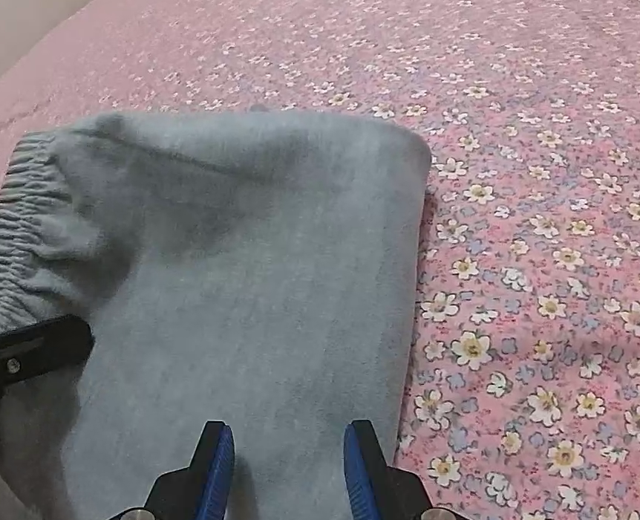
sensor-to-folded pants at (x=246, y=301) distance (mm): 145
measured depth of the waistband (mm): 144
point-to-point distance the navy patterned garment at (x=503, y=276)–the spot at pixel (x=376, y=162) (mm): No navy patterned garment in view
